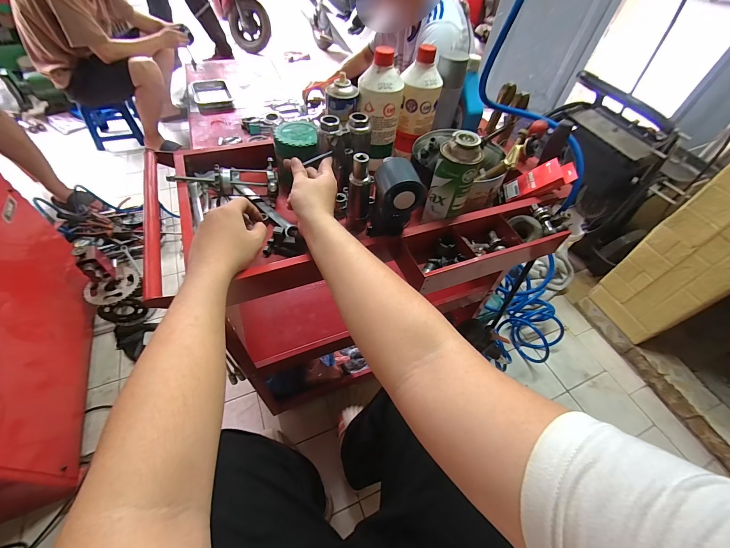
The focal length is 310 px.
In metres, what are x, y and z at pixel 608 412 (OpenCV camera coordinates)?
(0.869, 0.492, 1.097)

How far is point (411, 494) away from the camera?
0.43 meters

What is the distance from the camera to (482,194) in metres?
0.59

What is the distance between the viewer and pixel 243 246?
16.53 inches

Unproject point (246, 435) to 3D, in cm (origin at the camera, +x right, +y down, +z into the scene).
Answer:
(-18.8, 25.5, 48.7)

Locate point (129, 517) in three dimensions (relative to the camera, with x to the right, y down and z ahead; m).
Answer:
(-0.141, 0.145, 0.183)

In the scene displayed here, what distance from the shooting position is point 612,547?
154 millimetres

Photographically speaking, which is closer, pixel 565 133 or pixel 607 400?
pixel 565 133

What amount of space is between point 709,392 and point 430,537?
1.32 meters

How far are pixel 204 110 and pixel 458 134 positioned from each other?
6.588 feet

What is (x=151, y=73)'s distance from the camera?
1.58 meters

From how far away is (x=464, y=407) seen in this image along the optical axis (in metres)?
0.24

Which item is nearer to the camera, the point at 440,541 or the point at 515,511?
the point at 515,511

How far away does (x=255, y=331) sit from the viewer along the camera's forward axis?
2.478 ft

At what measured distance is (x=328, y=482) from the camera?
2.904 feet

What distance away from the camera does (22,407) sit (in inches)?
40.69

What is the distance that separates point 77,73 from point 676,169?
2.97 metres

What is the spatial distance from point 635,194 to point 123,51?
2425 mm

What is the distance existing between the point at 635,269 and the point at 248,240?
1310 mm

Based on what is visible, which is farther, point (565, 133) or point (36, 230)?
point (36, 230)

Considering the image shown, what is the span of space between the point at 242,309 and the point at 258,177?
1.084 ft

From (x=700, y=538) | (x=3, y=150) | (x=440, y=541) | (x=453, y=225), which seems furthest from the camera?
(x=3, y=150)

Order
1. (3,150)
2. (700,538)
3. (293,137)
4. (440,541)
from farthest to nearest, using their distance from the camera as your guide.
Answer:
(3,150)
(293,137)
(440,541)
(700,538)
